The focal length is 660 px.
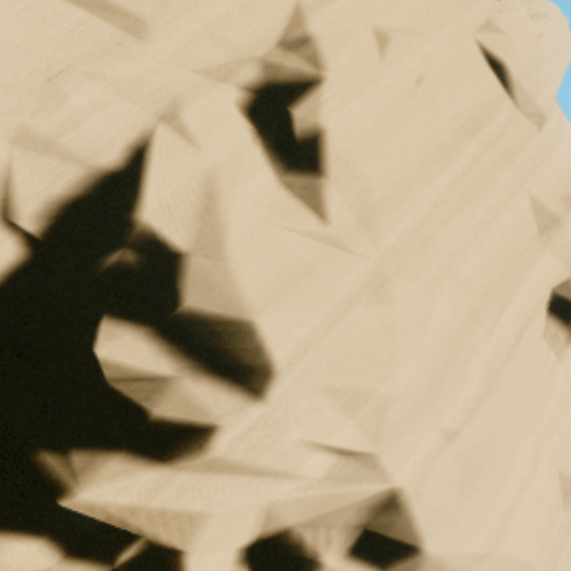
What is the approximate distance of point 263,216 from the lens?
26.8ft

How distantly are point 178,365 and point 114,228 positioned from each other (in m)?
1.75

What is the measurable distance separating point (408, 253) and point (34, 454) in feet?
16.5

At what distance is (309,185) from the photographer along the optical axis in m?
8.48

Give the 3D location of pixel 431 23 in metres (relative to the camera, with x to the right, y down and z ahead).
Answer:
(2.31, -4.13, 9.93)

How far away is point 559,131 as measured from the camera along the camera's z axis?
36.7ft

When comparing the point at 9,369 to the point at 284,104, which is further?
the point at 284,104

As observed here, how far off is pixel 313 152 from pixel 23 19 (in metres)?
3.52

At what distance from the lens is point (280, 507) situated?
761cm

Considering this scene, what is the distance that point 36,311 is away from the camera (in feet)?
25.4

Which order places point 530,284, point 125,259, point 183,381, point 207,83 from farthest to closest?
point 530,284 > point 207,83 > point 125,259 > point 183,381

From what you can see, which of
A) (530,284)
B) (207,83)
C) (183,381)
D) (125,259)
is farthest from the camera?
(530,284)

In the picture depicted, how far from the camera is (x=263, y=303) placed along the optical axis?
293 inches

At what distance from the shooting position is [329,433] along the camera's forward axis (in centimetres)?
753

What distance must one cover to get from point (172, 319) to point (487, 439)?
15.0 ft

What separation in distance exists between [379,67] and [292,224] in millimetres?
2693

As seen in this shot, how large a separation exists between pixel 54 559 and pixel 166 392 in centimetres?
208

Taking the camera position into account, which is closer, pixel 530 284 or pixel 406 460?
pixel 406 460

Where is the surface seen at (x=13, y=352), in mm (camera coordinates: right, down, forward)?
(-2941, 705, 7930)

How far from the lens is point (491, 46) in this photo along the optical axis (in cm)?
1079

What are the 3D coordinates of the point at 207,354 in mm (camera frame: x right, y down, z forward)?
(-778, 712, 7334)

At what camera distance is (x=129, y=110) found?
787 centimetres
